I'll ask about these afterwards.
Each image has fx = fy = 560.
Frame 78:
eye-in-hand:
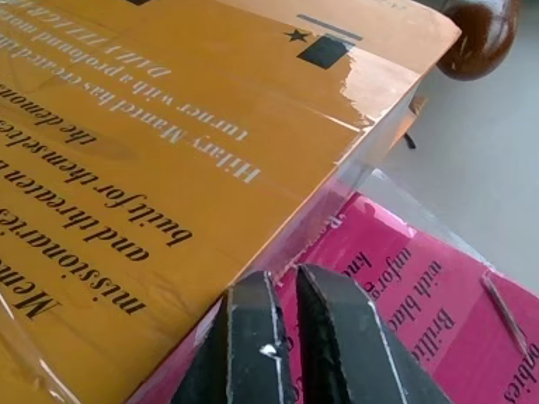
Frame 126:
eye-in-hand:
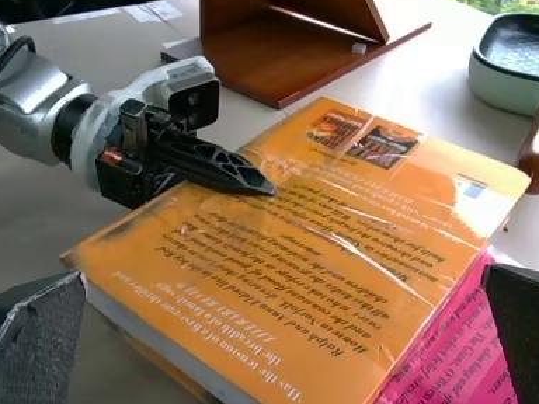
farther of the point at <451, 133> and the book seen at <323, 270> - the point at <451, 133>
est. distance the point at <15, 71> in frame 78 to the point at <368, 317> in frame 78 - 9.5 centimetres
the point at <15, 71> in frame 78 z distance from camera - 12.2 centimetres
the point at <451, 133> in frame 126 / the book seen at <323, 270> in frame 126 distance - 26.4 centimetres
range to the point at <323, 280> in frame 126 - 26.2 centimetres
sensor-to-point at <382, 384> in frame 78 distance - 6.5 centimetres
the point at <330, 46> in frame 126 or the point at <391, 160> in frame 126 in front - the point at <391, 160> in frame 126
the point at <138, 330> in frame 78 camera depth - 8.1 centimetres
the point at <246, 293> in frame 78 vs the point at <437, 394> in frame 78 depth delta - 2.0 centimetres
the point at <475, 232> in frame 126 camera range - 29.0 centimetres
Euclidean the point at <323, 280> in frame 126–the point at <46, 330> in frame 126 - 19.2 centimetres
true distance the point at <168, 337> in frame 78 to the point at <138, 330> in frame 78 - 0.5 centimetres
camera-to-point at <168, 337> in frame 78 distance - 8.1 centimetres
